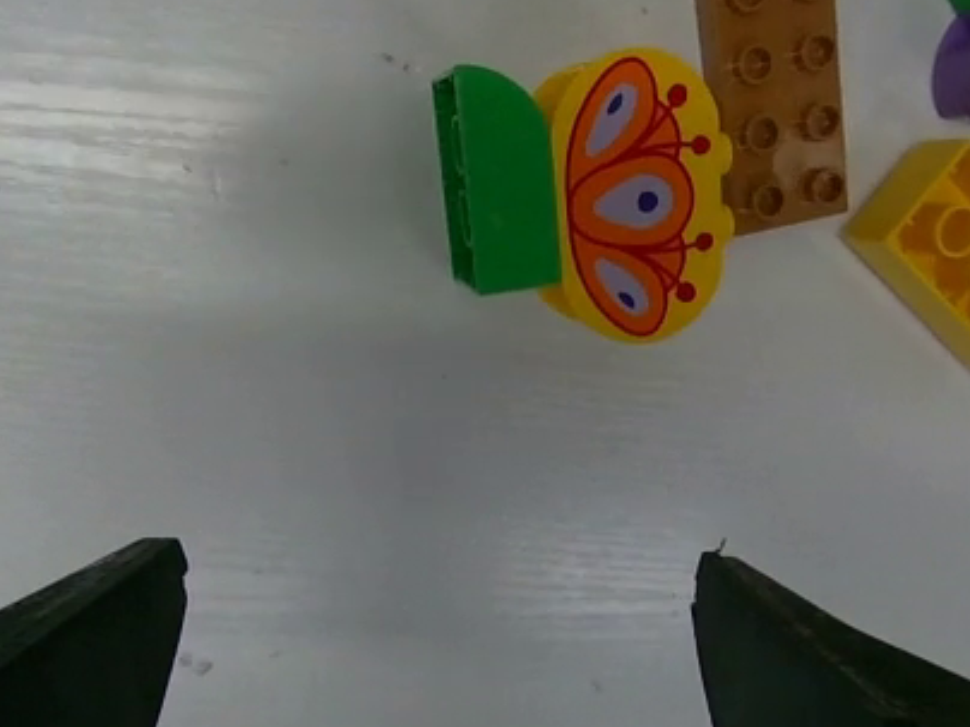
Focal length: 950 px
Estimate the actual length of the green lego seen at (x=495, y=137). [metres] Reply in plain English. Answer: Around 0.046 meters long.
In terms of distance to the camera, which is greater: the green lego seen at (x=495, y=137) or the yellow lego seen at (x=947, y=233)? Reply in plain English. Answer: Looks like the yellow lego.
